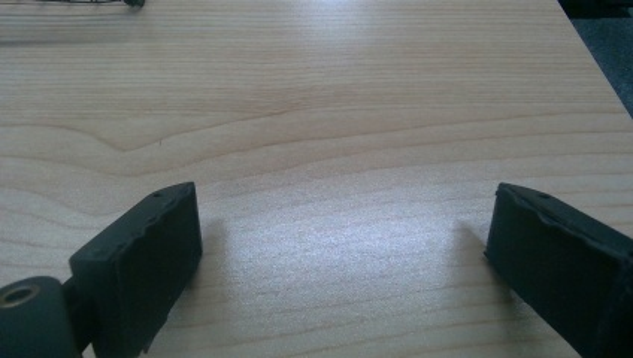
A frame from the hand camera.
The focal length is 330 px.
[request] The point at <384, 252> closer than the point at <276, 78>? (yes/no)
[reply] Yes.
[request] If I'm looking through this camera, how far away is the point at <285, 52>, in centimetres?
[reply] 14.7 cm.
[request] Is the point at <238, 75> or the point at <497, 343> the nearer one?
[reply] The point at <497, 343>.
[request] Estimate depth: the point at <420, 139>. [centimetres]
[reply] 12.5 cm.
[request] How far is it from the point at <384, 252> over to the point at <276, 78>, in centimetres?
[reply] 8.6 cm.
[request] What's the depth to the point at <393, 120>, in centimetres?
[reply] 13.0 cm.
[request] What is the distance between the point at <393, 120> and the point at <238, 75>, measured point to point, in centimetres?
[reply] 6.9 cm.
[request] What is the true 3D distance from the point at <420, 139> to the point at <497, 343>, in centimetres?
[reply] 7.2 cm.
